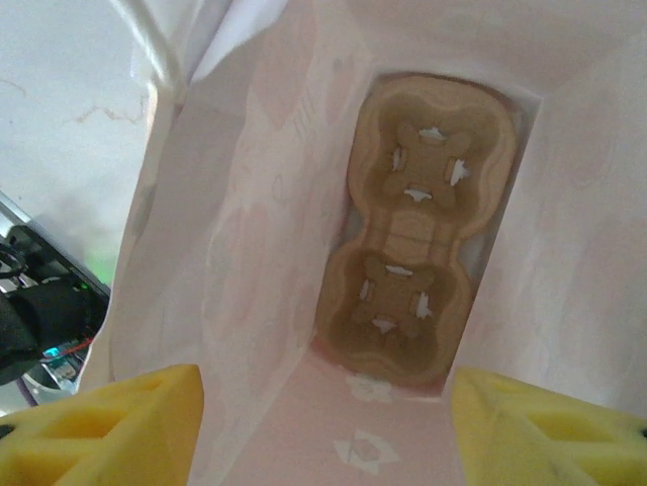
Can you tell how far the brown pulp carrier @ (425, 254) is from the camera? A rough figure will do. 11 inches
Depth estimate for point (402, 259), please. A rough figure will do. 11 inches
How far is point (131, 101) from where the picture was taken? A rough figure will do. 14 inches
